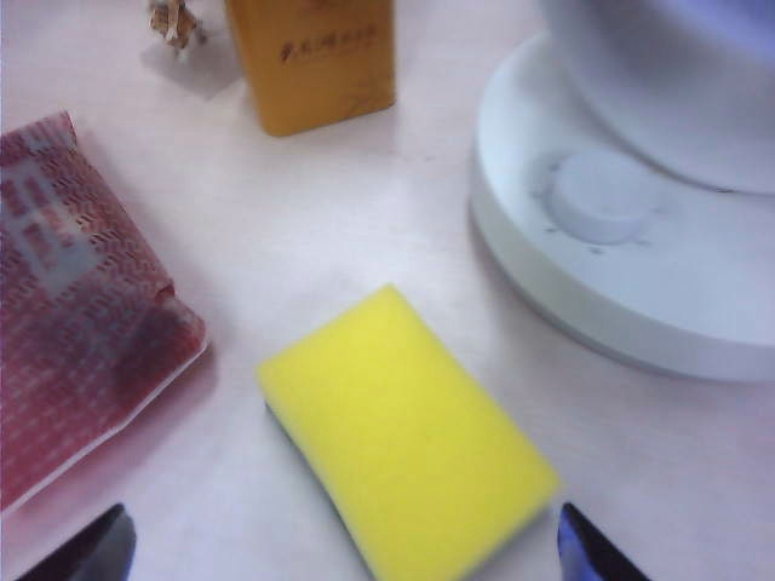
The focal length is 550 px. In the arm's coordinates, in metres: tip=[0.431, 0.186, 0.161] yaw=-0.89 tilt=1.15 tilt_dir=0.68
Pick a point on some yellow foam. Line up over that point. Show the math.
Yellow foam: pixel (426, 469)
Going straight down, the gripper lands at: (365, 578)
Offset right in the image ≈ 0.019 m
Offset up in the image ≈ 0.033 m
Image right, in the arm's axes = (cos(yaw), sin(yaw)) = (cos(-0.89), sin(-0.89)) = (0.629, -0.777)
Image up, in the arm's axes = (-sin(yaw), cos(yaw)) = (0.777, 0.629)
Move = offset right × image right + offset up × image up = 0.019 × (0.629, -0.777) + 0.033 × (0.777, 0.629) = (0.038, 0.006) m
New position = tip + move = (0.431, 0.186) + (0.038, 0.006) = (0.469, 0.192) m
Length of the move = √(0.038² + 0.006²) = 0.038 m
Lined up before moving (within 0.02 m)? 0.038 ≥ 0.02, so no
